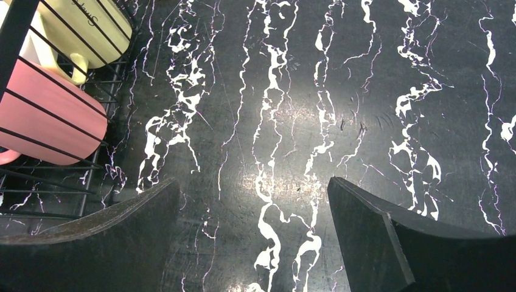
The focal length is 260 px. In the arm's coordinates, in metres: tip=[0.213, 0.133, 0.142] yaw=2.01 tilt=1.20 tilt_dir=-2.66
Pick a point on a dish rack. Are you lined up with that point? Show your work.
Dish rack: at (38, 210)
Where the gripper would land, going straight down: (268, 207)
Error right in the picture ~ -0.258 m
Error up in the picture ~ 0.001 m
Picture right, in the arm's axes = (cos(yaw), sin(yaw)) = (cos(2.01), sin(2.01)) = (-0.425, 0.905)
Picture up, in the arm's axes = (-sin(yaw), cos(yaw)) = (-0.905, -0.425)
Move = error right * picture right + error up * picture up = -0.258 * (-0.425, 0.905) + 0.001 * (-0.905, -0.425) = (0.109, -0.234) m
Target = tip + move = (0.213, 0.133) + (0.109, -0.234) = (0.322, -0.101) m
Length of the move = sqrt(0.109**2 + (-0.234)**2) = 0.258 m
Lined up (within 0.02 m)? 0.258 >= 0.02, so no
